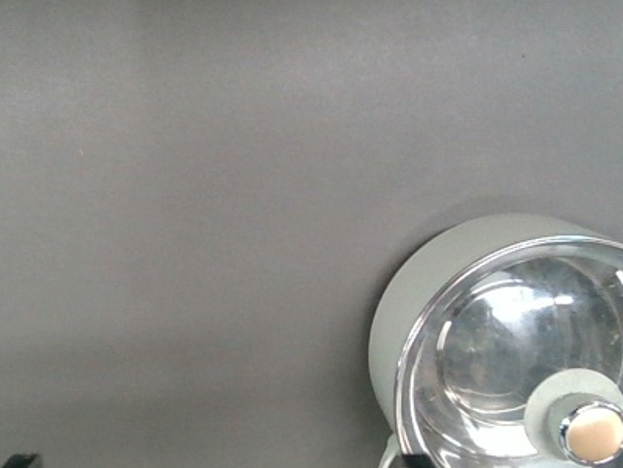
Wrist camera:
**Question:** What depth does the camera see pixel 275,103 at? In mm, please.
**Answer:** 547

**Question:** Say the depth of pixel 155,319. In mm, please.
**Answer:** 566

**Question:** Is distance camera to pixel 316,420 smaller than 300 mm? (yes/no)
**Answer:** No

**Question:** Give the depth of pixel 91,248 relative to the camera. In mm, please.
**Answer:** 553

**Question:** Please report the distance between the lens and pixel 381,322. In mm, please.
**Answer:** 540

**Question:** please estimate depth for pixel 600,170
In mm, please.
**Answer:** 575

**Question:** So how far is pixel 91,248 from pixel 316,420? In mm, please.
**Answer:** 274

